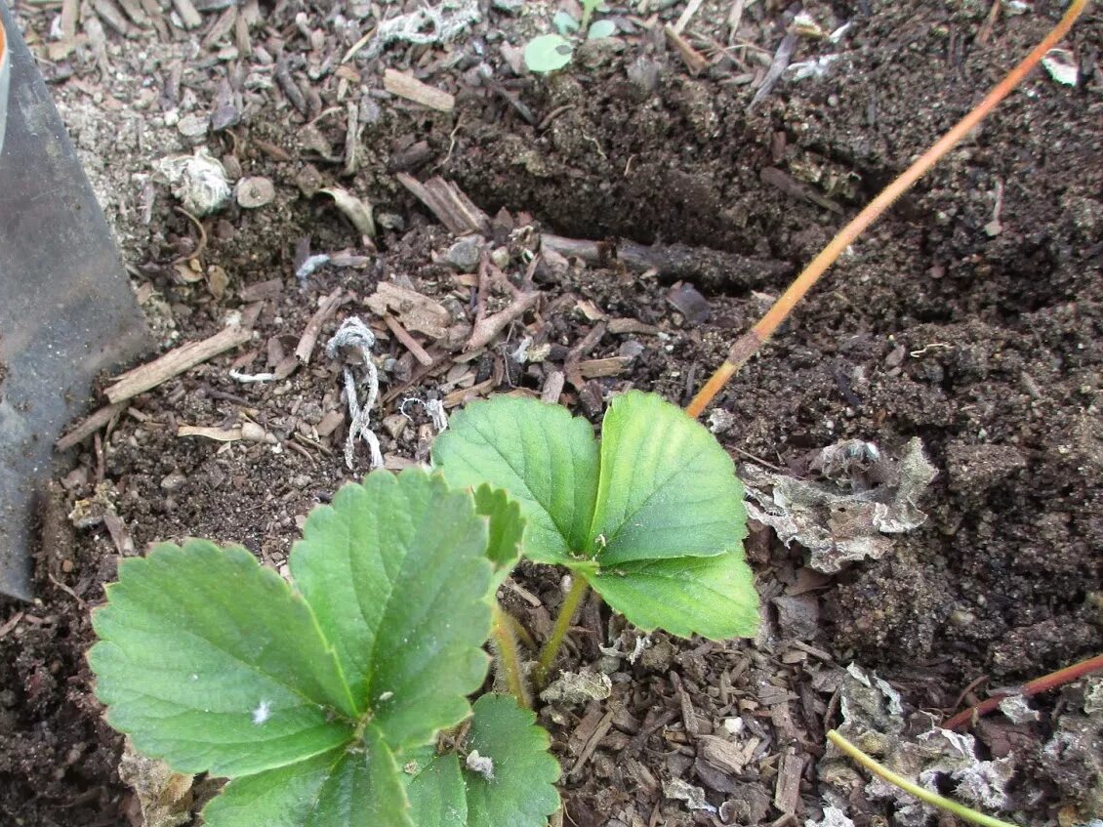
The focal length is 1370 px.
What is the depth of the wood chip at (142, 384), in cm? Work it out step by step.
Endpoints: (56, 444), (249, 328)
True span ≈ 4.4 cm
Apparent span = sqrt((249 - 56)^2 + (444 - 328)^2) = 225 px
Depth = focal length * true span / apparent span = 1370 * 4.4 / 225 = 26.8 cm
